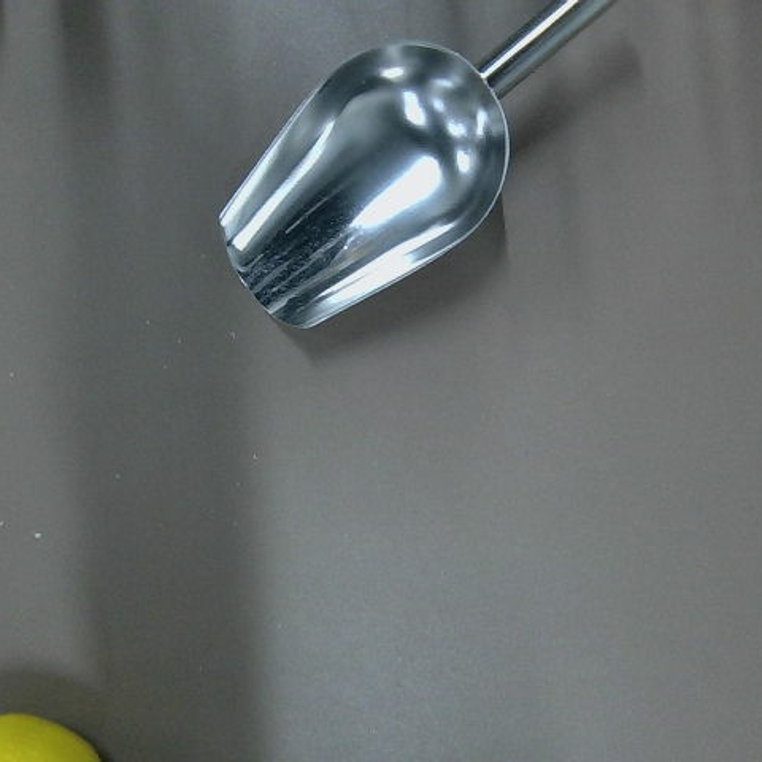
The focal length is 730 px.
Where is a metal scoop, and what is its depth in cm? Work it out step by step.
Location: (370, 183)
Opposite edges: (348, 60), (490, 210)
Size in the image = √((490 - 348)² + (210 - 60)²) = 207 px
Actual size ≈ 9.4 cm
Distance = focal length · actual size / size in the image = 730 · 9.4 / 207 = 33.1 cm
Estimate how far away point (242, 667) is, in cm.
37.4
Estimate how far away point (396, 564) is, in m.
0.37
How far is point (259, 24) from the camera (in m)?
0.37
